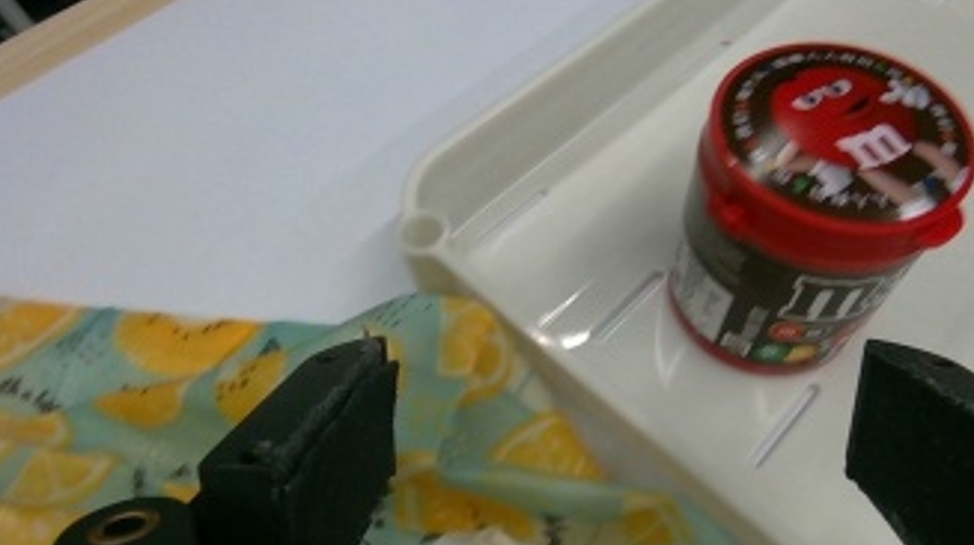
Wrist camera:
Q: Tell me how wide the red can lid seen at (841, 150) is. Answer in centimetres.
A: 6.0 cm
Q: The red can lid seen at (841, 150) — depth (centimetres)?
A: 14.9 cm
